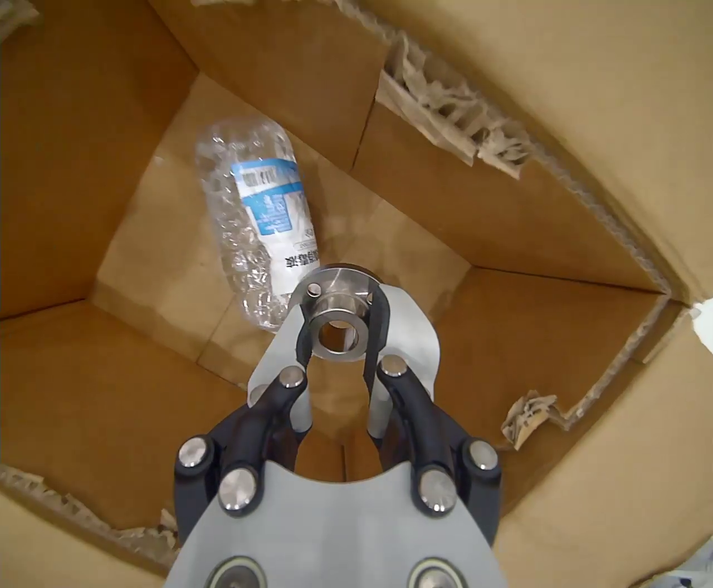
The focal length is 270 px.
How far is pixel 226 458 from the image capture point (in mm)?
63

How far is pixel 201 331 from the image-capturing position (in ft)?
0.83

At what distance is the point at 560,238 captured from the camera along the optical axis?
12.2cm

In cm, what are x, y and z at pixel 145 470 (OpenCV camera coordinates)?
(-12.9, 11.0, 16.6)

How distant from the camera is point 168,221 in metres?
0.23

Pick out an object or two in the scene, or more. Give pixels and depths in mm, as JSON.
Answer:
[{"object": "bottle", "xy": [257, 221], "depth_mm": 187}, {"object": "hub", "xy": [340, 280], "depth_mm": 127}]

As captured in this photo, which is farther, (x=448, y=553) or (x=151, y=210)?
(x=151, y=210)

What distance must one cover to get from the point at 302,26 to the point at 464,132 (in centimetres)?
7.0

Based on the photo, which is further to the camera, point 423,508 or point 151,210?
point 151,210

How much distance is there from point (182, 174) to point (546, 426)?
12.14 inches

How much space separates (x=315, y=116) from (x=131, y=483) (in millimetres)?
245

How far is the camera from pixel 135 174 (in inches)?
8.32

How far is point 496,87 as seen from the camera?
3.08 inches

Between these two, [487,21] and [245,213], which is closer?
[487,21]

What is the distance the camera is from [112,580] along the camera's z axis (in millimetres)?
116

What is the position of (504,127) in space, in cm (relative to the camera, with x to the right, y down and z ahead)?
(5.1, -5.5, 8.4)

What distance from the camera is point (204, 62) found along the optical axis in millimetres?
177

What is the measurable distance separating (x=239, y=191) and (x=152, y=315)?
0.16m
